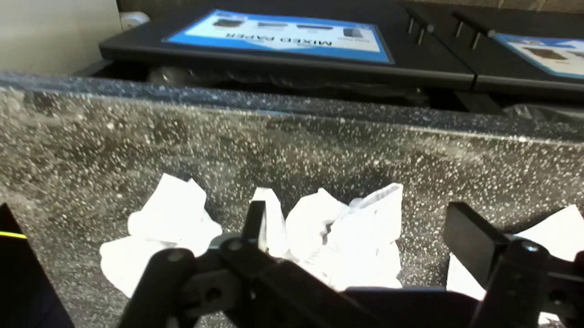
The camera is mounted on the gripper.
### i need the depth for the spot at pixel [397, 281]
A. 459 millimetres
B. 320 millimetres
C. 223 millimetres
B

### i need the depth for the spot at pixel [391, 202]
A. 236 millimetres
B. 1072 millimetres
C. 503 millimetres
A

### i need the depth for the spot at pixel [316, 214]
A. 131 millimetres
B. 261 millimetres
B

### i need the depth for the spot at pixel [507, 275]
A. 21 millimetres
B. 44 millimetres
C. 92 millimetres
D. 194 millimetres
C

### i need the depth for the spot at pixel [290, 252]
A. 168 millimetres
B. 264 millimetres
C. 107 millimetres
B

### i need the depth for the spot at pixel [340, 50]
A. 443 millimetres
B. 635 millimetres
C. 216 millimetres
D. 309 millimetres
A

